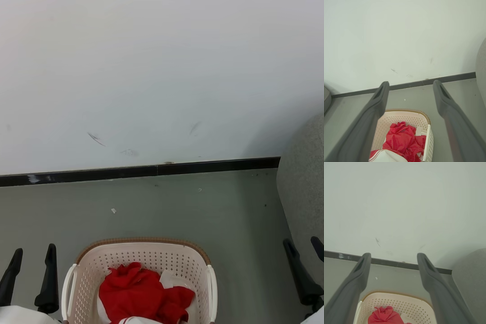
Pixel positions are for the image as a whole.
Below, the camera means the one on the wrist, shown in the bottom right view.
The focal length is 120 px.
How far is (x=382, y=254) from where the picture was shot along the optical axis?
699mm

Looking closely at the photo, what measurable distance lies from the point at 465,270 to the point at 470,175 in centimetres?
43.1

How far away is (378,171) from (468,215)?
0.466 m

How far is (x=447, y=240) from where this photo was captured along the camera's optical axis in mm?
679

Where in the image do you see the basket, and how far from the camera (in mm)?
(398, 303), 477 mm

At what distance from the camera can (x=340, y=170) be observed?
1.400ft

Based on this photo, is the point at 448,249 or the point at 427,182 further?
the point at 448,249

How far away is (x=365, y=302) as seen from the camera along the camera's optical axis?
0.404m

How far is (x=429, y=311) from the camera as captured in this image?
45.2 centimetres

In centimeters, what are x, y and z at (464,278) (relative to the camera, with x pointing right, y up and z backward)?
(29.1, -17.2, -59.3)

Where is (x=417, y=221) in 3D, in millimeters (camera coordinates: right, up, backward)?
(60, 106, -592)

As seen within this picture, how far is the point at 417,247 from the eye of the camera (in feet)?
2.274

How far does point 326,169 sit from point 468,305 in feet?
2.715

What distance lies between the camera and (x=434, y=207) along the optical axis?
0.558m

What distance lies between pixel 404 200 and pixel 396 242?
23.5 centimetres

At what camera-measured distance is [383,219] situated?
568mm

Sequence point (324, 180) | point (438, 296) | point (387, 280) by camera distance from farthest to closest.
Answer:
point (387, 280)
point (324, 180)
point (438, 296)

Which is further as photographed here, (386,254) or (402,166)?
(386,254)
